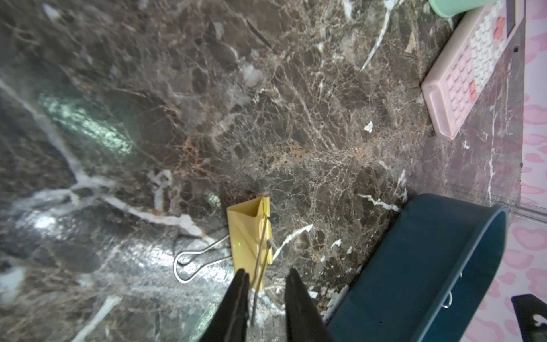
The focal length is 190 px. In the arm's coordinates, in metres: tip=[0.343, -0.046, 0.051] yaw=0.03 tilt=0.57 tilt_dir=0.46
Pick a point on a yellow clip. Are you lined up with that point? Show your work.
Yellow clip: pixel (248, 214)
Going straight down, the gripper lands at: (254, 261)
Error right in the picture ≈ 0.000 m
Error up in the picture ≈ 0.024 m
Picture right, in the arm's axes = (cos(yaw), sin(yaw)) = (cos(0.03), sin(0.03)) = (1.000, 0.030)
Picture up, in the arm's axes = (-sin(yaw), cos(yaw)) = (-0.030, 1.000)
Move = error right · picture right + error up · picture up = 0.000 · (1.000, 0.030) + 0.024 · (-0.030, 1.000) = (-0.001, 0.024) m
Target = tip + move = (0.343, -0.046) + (-0.001, 0.024) = (0.342, -0.022) m
Distance to move = √((-0.001)² + 0.024²) = 0.024 m
Lined up (within 0.02 m)? 0.024 ≥ 0.02, so no
